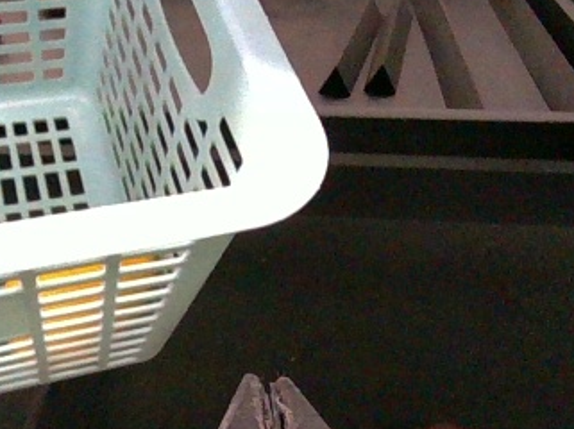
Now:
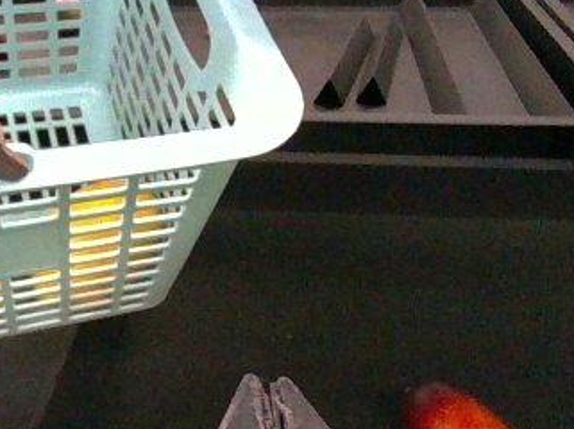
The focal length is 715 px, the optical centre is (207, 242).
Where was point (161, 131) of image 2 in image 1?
[156, 158]
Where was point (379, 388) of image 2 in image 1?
[391, 422]
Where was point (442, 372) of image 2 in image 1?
[459, 404]
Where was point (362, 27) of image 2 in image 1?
[369, 9]
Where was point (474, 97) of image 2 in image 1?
[490, 88]
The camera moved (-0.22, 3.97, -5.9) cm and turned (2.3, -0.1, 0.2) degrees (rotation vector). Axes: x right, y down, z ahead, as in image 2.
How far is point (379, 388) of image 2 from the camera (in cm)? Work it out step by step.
Same point in image 1: (391, 422)
Lens distortion: small
Corrected for the turn = (391, 422) rotated by (-2.3, 0.1, -0.2) degrees = (395, 452)
Disparity in y = 452 − 388 = 64 px
Pixels from centre = 452 − 242 = 210 px
Depth = (focal length × move down − pixels from centre × move ahead) / disparity = (715 × 3.97 − 210 × (-5.9)) / 64 = (2838.55 − (-1239)) / 64 = 4077.55 / 64 = 63.7 cm
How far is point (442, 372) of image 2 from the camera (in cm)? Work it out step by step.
Same point in image 1: (459, 404)
Lens distortion: small
Corrected for the turn = (459, 404) rotated by (-2.3, 0.1, -0.2) degrees = (464, 434)
Disparity in y = 434 − 372 = 62 px
Pixels from centre = 434 − 242 = 192 px
Depth = (focal length × move down − pixels from centre × move ahead) / disparity = (715 × 3.97 − 192 × (-5.9)) / 62 = (2838.55 − (-1132.8)) / 62 = 3971.35 / 62 = 64.1 cm
